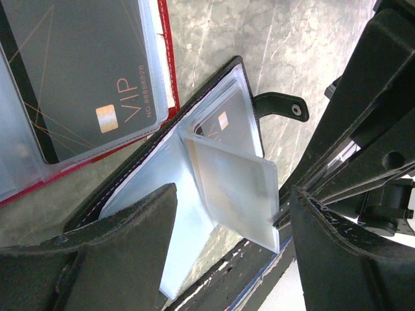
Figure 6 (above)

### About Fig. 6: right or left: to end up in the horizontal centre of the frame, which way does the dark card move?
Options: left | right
right

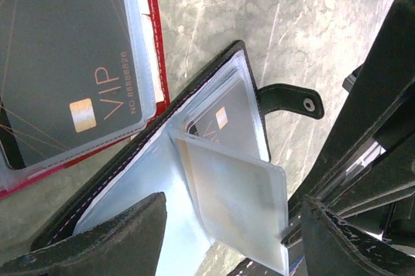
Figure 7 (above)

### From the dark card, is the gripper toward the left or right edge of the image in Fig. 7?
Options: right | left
right

